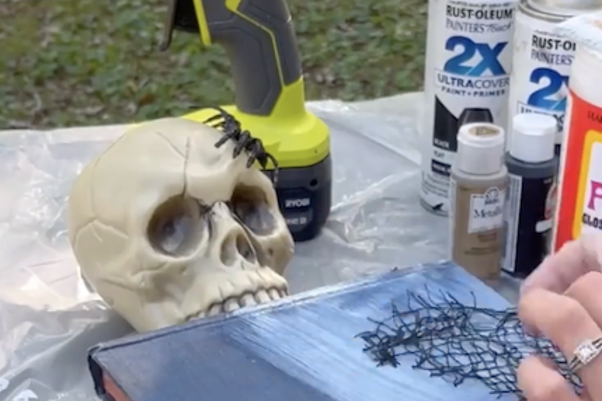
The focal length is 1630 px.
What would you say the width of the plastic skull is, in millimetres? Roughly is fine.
124 mm
